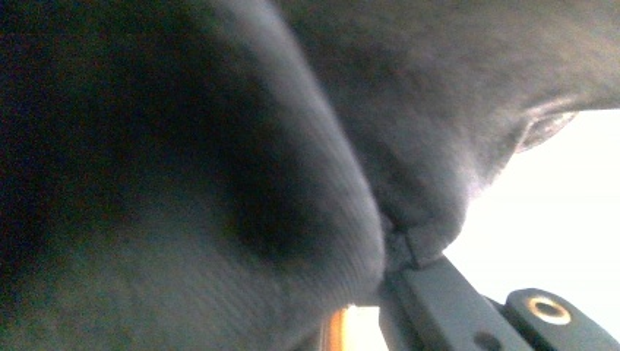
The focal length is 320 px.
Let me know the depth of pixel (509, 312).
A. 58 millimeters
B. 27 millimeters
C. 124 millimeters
A.
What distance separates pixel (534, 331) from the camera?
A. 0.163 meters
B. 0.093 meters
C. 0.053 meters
C.
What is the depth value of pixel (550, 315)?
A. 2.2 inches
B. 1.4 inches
A.
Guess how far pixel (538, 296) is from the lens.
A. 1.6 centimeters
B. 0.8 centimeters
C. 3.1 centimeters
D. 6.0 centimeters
D.
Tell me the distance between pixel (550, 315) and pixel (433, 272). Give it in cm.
2.0 centimeters.
